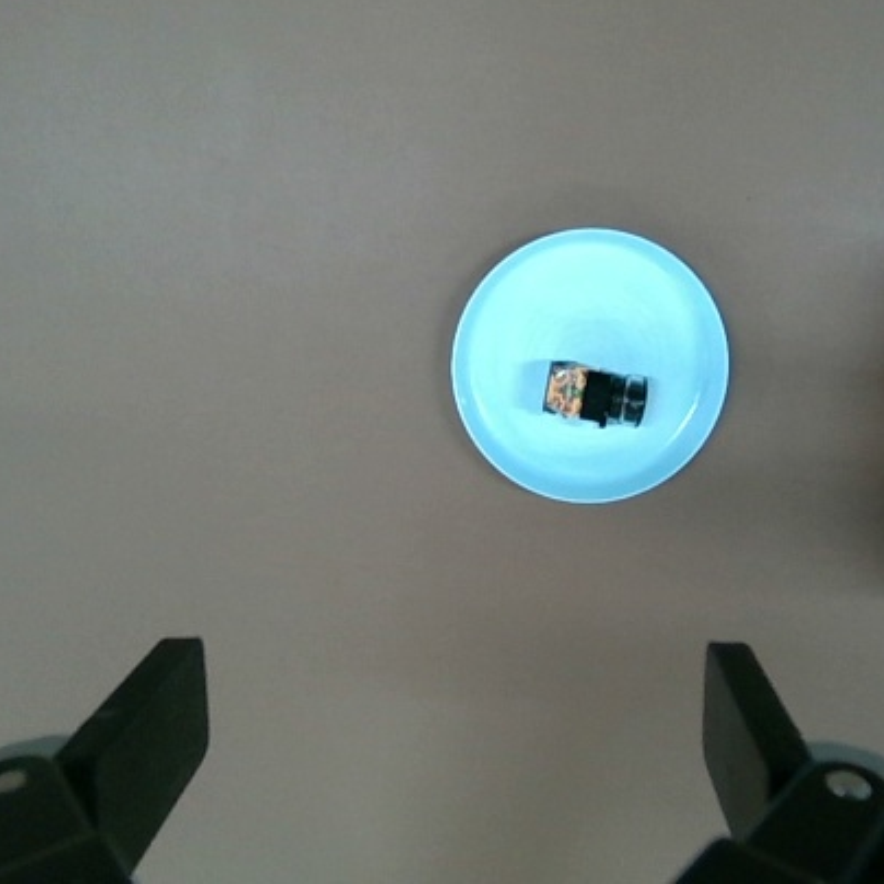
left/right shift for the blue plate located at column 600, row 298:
3in to the right
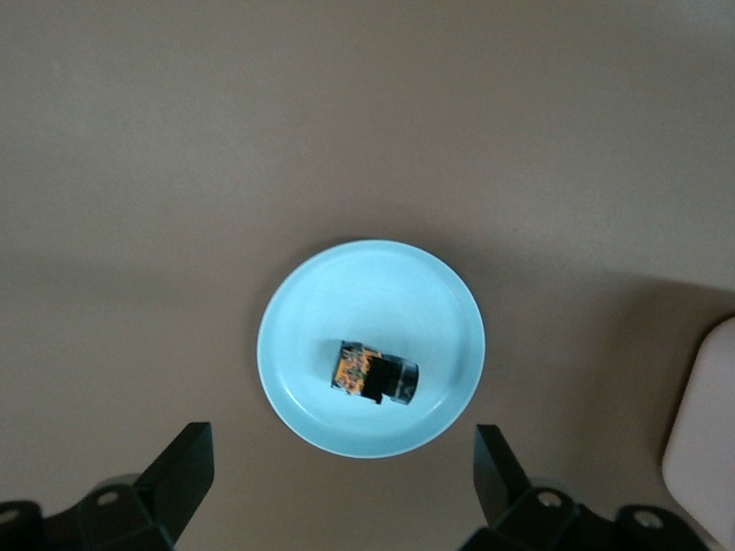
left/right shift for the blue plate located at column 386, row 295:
1in to the right
